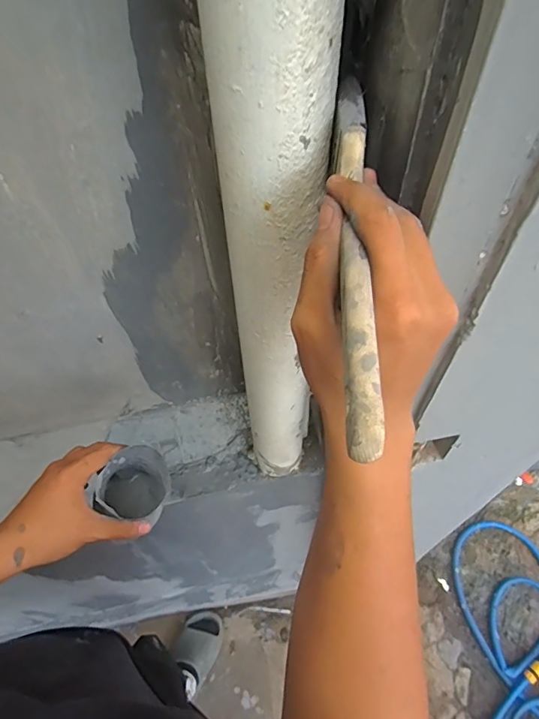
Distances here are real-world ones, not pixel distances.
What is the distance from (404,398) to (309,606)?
159 millimetres

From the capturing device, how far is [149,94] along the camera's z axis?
0.357 meters

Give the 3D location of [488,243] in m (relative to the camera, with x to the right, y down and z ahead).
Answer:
(0.126, -0.067, 0.262)

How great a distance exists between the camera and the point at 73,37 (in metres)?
0.315

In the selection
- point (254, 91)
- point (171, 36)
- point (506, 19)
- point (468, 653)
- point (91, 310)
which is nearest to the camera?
point (506, 19)

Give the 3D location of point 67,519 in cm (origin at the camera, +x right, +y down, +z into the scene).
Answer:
(-19.1, 15.2, 42.9)

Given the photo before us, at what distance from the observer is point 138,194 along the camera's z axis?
0.426m

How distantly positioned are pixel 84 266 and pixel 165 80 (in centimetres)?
20.8

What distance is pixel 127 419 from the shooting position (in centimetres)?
74.4

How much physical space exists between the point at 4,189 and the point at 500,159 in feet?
1.276

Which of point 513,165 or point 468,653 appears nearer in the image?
point 513,165

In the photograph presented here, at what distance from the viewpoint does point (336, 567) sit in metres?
0.274

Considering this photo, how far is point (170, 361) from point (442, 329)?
0.483m

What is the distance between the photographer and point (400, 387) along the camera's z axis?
238mm

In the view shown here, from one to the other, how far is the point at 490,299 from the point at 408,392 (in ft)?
0.320

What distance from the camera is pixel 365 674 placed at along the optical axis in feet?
0.885

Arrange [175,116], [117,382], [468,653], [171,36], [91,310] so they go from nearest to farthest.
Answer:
[171,36] → [175,116] → [91,310] → [117,382] → [468,653]

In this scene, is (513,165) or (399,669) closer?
(513,165)

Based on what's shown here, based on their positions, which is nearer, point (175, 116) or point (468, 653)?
point (175, 116)

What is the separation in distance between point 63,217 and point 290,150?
26.8 cm

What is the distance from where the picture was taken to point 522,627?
131.5 cm

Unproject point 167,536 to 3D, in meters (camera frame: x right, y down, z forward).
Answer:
(-0.195, 0.337, 0.861)

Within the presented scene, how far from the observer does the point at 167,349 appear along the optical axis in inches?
24.46
